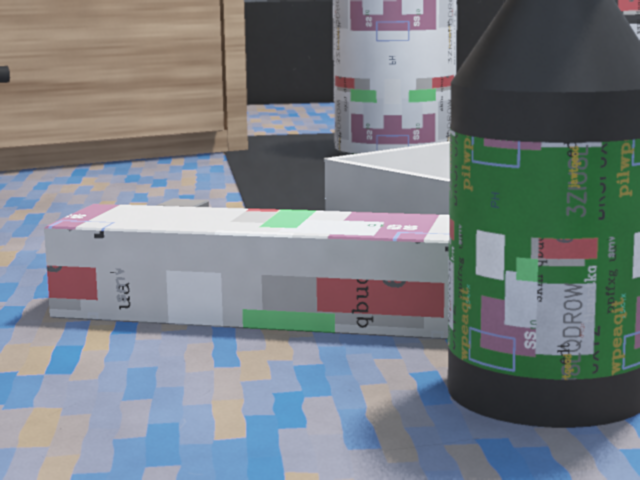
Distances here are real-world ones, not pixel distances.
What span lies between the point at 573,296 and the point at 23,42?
544 mm

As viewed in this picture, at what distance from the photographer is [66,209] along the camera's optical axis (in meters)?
0.672

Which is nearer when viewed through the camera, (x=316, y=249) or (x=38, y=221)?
(x=316, y=249)

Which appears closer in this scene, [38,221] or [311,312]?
[311,312]

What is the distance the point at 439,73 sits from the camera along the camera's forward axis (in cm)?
80.1

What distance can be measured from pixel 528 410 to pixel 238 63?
56.8cm

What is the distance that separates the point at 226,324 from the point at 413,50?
1.296 feet

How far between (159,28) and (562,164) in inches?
21.43

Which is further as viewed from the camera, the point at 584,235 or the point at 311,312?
the point at 311,312

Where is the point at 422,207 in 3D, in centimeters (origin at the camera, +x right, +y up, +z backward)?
(5.0, 1.6, -56.3)

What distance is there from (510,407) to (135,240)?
16.7 cm

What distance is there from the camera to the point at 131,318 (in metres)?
0.449

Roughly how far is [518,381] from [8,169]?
0.544 meters

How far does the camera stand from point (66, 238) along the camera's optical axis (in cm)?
44.8

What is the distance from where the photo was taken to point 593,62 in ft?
1.056

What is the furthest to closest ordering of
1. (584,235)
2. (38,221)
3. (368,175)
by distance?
1. (38,221)
2. (368,175)
3. (584,235)

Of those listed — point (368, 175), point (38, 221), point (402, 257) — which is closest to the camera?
point (402, 257)

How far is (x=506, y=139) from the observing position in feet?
1.074

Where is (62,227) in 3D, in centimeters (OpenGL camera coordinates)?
(-9.9, 0.5, -44.8)

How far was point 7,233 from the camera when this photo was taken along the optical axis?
611 millimetres

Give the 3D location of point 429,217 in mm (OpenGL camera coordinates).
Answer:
(43, 9, -455)

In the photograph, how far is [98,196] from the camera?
0.710 m

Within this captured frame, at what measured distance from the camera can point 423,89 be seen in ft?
2.614
